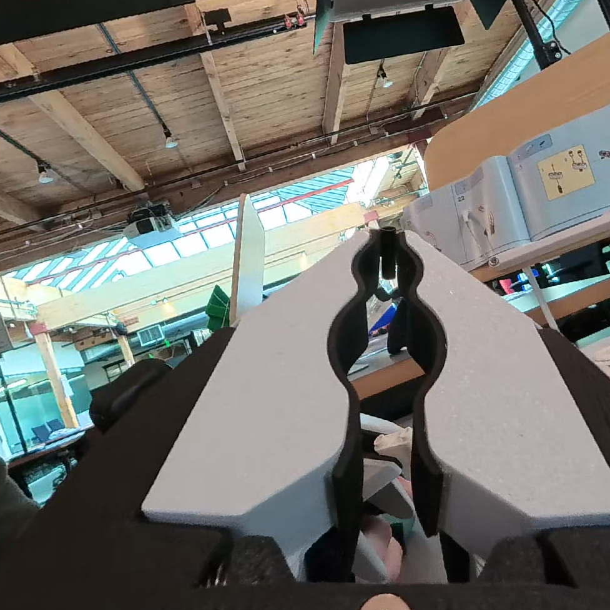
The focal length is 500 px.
The distance between the lens and the open instruction booklet at <569, 191> is 0.545 metres.
The distance between the lens and the point at <528, 270> is 0.613 metres.
The distance between the lens and the point at <143, 60> is 3.606 metres.
The distance between the lens and the point at <353, 250> is 0.119 metres.
